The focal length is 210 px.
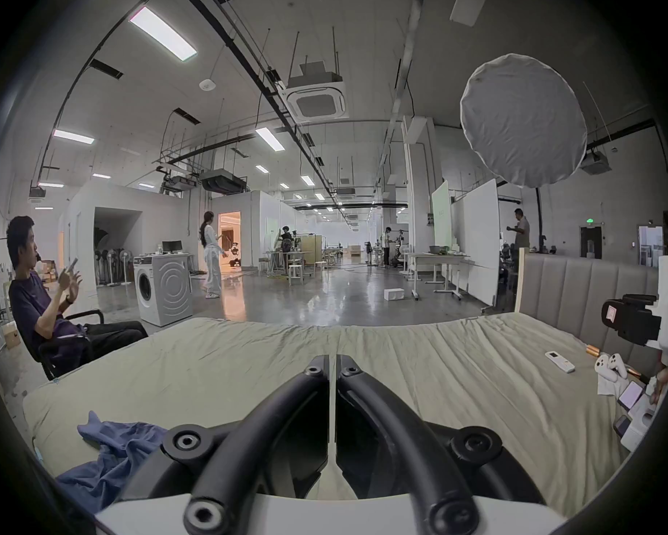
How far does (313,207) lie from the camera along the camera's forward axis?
24.774 ft

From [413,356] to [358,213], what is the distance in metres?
7.27

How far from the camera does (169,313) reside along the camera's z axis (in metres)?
1.92

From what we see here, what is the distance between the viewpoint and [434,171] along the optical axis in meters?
5.38

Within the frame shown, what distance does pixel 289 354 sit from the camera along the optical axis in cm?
70.9

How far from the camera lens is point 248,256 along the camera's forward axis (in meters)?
7.01

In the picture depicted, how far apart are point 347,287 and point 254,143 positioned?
570.3 cm

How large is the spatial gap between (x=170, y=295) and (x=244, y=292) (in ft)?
7.11

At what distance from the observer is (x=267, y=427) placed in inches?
2.07

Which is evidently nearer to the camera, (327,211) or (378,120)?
(378,120)

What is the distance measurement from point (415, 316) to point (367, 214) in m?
5.71

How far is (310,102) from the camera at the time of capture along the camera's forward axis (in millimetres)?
2650

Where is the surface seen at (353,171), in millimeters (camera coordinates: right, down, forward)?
(824, -3914, 7888)

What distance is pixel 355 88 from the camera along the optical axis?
395.4cm

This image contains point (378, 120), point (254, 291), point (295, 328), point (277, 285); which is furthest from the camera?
point (378, 120)

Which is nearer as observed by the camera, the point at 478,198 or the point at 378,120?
the point at 478,198

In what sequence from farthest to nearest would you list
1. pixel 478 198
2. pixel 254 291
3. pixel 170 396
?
1. pixel 254 291
2. pixel 478 198
3. pixel 170 396

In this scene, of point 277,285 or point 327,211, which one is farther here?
point 327,211

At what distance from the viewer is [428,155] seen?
17.606ft

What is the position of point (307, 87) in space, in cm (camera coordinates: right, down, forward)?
(-38.0, -262.9, 225.9)

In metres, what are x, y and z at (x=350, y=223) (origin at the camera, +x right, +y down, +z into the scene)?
(0.604, -1.622, 7.511)

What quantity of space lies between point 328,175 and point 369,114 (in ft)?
11.28

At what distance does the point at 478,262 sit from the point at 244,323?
325.1 cm
